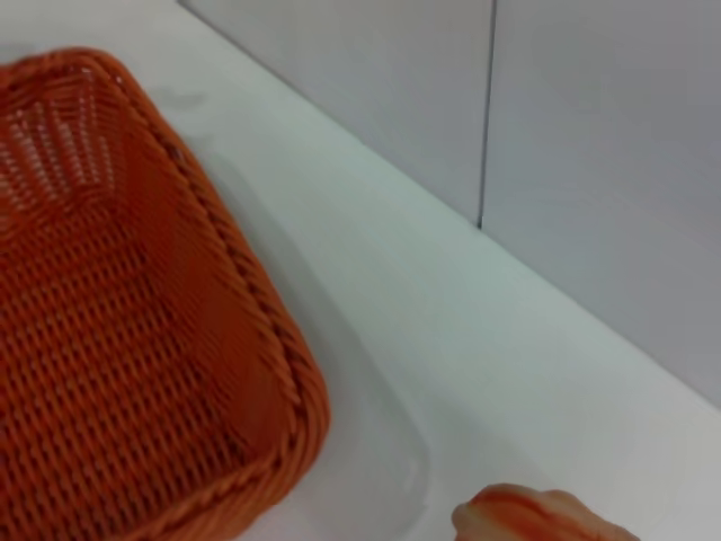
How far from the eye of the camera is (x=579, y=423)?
32.6cm

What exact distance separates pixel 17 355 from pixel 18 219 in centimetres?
9.2

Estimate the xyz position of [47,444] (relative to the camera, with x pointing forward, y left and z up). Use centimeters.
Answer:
(32.2, 15.0, -8.1)

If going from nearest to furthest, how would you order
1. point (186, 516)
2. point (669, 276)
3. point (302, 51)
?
1. point (186, 516)
2. point (669, 276)
3. point (302, 51)

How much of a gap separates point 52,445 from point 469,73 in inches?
10.70

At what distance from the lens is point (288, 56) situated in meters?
0.495

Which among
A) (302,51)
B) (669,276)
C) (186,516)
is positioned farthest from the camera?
(302,51)

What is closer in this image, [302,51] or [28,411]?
[28,411]

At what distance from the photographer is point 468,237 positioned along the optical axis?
0.407m

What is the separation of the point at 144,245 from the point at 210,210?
103 millimetres

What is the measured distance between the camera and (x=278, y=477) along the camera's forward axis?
222mm

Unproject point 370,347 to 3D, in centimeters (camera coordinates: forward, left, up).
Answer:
(36.0, -0.1, -4.0)

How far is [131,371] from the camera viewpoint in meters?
0.348

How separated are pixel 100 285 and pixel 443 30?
0.755 feet

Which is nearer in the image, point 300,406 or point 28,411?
point 300,406

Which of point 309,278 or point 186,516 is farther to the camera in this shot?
point 309,278

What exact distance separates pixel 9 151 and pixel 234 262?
0.604ft

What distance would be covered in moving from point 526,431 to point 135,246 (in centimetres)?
24.2

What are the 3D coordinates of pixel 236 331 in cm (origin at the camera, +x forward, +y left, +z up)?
(29.5, 5.7, -2.6)

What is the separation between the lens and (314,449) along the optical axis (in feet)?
0.759

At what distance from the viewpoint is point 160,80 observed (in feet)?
1.732

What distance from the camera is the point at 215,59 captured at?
1.778 feet

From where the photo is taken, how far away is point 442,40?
354 millimetres
